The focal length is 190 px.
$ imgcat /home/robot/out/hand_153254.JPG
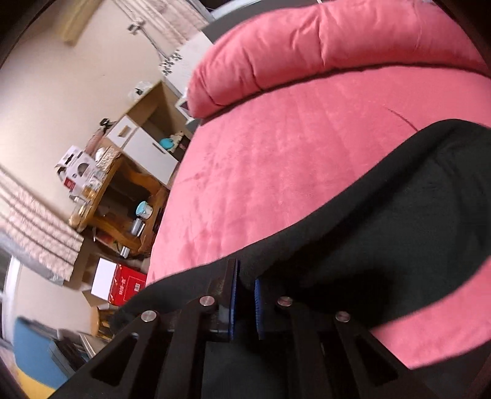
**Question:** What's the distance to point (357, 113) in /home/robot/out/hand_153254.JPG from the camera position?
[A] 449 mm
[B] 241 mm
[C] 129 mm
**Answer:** [B]

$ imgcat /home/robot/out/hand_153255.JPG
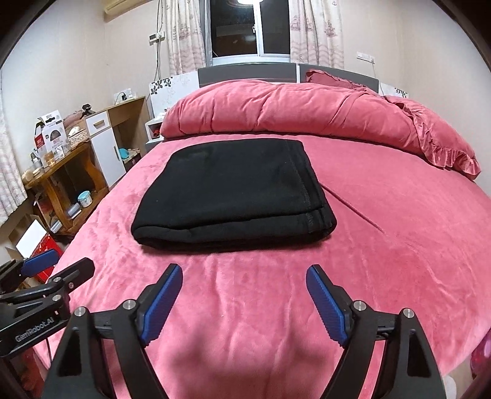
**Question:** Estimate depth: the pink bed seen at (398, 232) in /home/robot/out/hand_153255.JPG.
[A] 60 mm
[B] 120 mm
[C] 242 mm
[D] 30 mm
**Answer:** [C]

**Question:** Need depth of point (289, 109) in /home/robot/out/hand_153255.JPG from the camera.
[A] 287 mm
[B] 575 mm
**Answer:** [B]

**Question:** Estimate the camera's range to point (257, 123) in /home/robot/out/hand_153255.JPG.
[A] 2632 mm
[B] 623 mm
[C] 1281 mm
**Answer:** [B]

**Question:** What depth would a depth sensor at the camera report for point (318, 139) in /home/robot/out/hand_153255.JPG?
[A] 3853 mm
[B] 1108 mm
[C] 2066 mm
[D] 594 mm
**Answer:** [D]

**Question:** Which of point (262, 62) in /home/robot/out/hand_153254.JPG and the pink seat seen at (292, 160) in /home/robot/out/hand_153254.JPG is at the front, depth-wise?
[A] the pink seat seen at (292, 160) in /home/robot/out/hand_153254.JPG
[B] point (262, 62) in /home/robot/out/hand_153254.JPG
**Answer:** [A]

